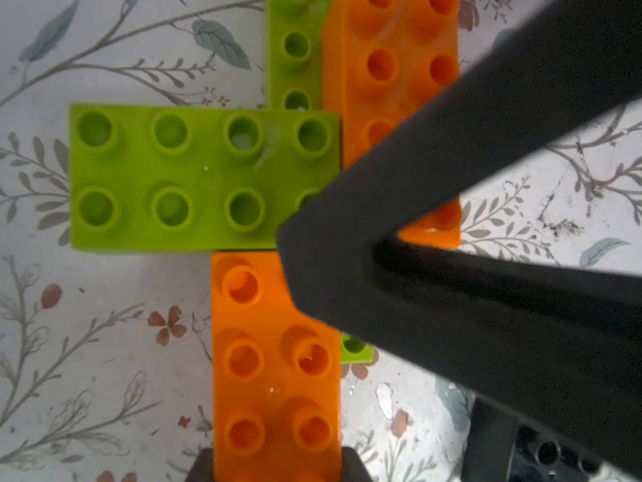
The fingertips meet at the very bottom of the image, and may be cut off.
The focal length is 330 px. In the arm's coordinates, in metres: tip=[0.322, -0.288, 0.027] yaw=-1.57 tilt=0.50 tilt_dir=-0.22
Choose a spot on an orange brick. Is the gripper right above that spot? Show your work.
Orange brick: at (275, 384)
Where the gripper would land: (282, 464)
Offset right in the picture ~ -0.004 m
Offset up in the picture ~ 0.027 m
Picture right, in the arm's axes = (cos(yaw), sin(yaw)) = (cos(-1.57), sin(-1.57)) = (0.001, -1.000)
Picture up, in the arm's axes = (-sin(yaw), cos(yaw)) = (1.000, 0.001)
Move = offset right * picture right + offset up * picture up = -0.004 * (0.001, -1.000) + 0.027 * (1.000, 0.001) = (0.027, 0.004) m
Target = tip + move = (0.322, -0.288) + (0.027, 0.004) = (0.349, -0.284) m
Length of the move = sqrt(0.027**2 + 0.004**2) = 0.027 m
Lined up (within 0.02 m)? 0.027 >= 0.02, so no
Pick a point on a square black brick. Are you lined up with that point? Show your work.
Square black brick: at (532, 476)
Where the gripper would land: (282, 464)
Offset right in the picture ~ 0.082 m
Offset up in the picture ~ -0.010 m
Picture right, in the arm's axes = (cos(yaw), sin(yaw)) = (cos(-1.57), sin(-1.57)) = (0.001, -1.000)
Picture up, in the arm's axes = (-sin(yaw), cos(yaw)) = (1.000, 0.001)
Move = offset right * picture right + offset up * picture up = 0.082 * (0.001, -1.000) + (-0.010) * (1.000, 0.001) = (-0.010, -0.082) m
Target = tip + move = (0.322, -0.288) + (-0.010, -0.082) = (0.312, -0.370) m
Length of the move = sqrt((-0.010)**2 + (-0.082)**2) = 0.083 m
Lined up (within 0.02 m)? 0.083 >= 0.02, so no
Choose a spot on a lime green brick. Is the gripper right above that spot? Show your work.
Lime green brick: at (201, 178)
Where the gripper would land: (282, 464)
Offset right in the picture ~ -0.021 m
Offset up in the picture ~ 0.072 m
Picture right, in the arm's axes = (cos(yaw), sin(yaw)) = (cos(-1.57), sin(-1.57)) = (0.001, -1.000)
Picture up, in the arm's axes = (-sin(yaw), cos(yaw)) = (1.000, 0.001)
Move = offset right * picture right + offset up * picture up = -0.021 * (0.001, -1.000) + 0.072 * (1.000, 0.001) = (0.072, 0.021) m
Target = tip + move = (0.322, -0.288) + (0.072, 0.021) = (0.394, -0.267) m
Length of the move = sqrt(0.072**2 + 0.021**2) = 0.075 m
Lined up (within 0.02 m)? 0.075 >= 0.02, so no
